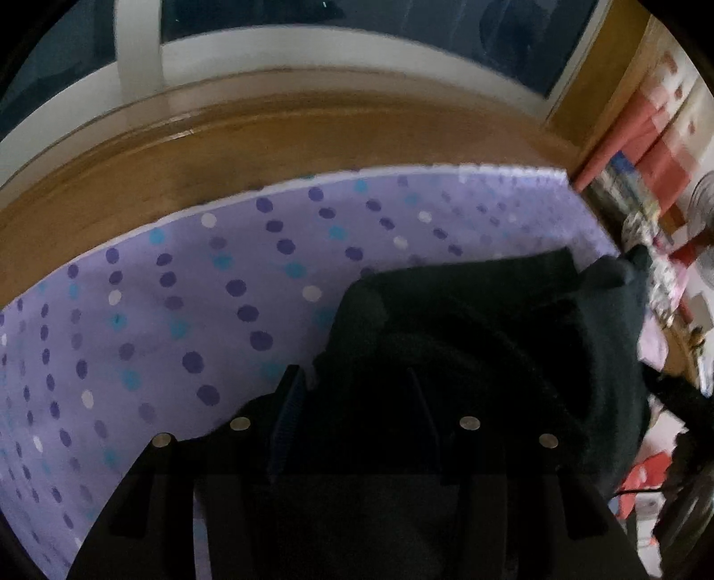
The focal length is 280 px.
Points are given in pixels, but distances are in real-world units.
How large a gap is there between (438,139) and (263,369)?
0.24 meters

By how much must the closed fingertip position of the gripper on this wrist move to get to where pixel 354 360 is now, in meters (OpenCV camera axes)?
(0.000, -0.008, -0.004)

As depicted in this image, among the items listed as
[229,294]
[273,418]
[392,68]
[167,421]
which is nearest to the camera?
[273,418]

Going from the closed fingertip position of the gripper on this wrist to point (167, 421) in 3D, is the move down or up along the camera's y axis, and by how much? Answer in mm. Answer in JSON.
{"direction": "down", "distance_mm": 27}

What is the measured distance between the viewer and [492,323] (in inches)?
6.36

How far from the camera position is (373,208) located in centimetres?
20.4

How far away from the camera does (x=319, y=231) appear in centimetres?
18.2

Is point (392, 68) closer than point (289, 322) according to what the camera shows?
No

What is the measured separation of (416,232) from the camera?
205mm

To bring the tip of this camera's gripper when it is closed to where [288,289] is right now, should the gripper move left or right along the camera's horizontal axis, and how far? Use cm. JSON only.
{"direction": "left", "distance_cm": 3.8}

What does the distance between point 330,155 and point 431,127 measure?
0.10m

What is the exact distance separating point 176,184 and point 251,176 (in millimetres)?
52

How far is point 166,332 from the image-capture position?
0.13 metres

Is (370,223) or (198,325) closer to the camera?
(198,325)

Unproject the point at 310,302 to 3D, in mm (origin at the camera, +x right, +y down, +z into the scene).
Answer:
(-25, 0, 158)

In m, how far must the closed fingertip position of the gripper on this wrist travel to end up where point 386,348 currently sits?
0.02

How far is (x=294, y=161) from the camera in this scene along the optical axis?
17.5 centimetres

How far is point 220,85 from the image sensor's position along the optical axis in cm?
14.8

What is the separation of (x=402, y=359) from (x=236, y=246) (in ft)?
0.40

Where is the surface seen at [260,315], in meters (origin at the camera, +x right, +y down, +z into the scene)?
(-0.052, 0.007, 0.147)

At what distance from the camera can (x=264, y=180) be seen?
175mm

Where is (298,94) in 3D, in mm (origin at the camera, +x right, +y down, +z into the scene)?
(-40, -149, 153)

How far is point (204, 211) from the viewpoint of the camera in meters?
0.17

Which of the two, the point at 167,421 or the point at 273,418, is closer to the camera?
the point at 273,418

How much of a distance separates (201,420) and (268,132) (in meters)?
0.17

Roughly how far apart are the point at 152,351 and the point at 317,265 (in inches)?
4.44

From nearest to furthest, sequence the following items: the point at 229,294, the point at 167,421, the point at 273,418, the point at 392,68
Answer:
the point at 273,418 → the point at 167,421 → the point at 229,294 → the point at 392,68
